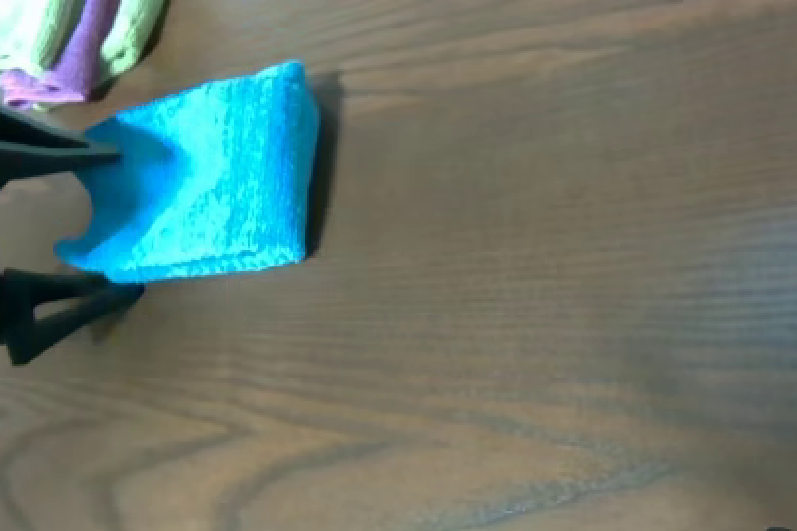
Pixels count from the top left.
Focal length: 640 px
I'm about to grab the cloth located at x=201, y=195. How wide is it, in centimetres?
Roughly 9.9 centimetres.
